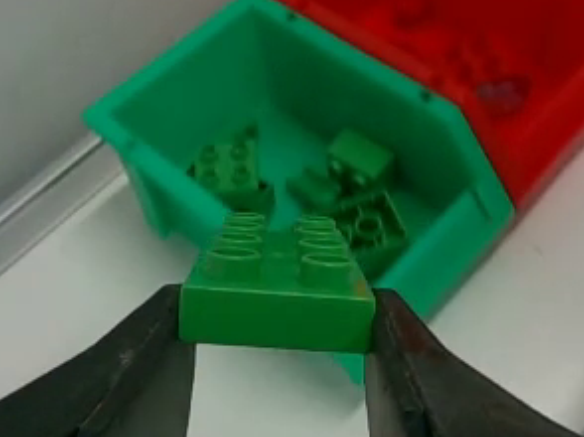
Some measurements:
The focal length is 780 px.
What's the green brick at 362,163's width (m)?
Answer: 0.036
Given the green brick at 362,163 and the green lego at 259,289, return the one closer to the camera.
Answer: green lego
